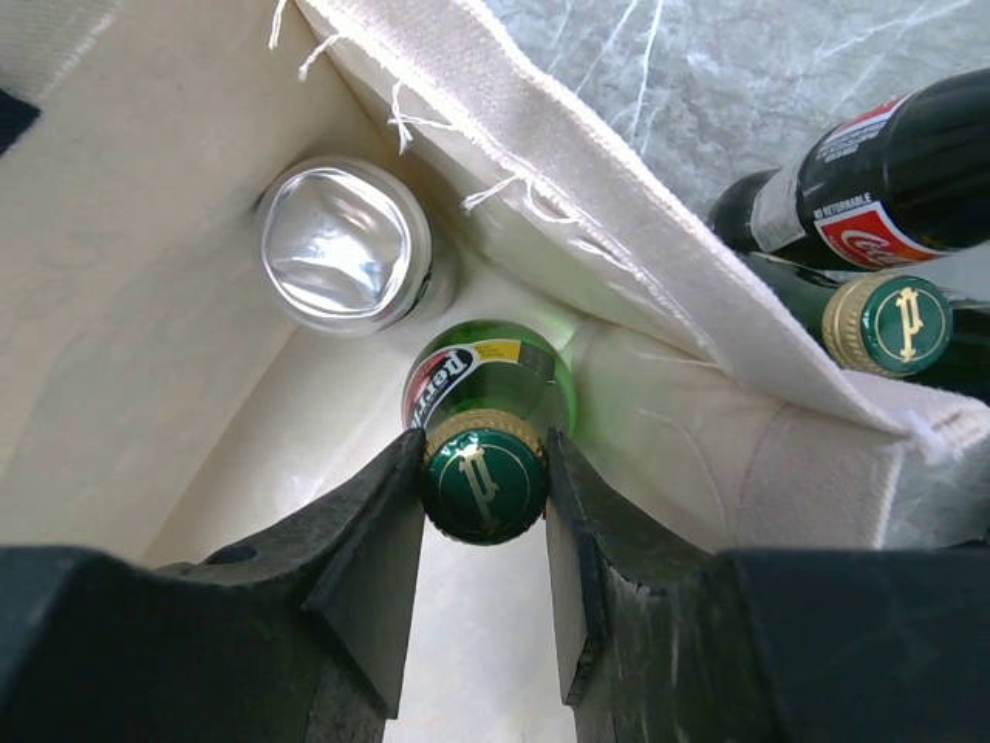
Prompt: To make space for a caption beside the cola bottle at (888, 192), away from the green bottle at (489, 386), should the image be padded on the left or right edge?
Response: right

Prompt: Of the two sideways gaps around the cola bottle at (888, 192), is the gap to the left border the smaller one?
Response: no

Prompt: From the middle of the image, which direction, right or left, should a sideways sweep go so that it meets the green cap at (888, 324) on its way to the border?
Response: right

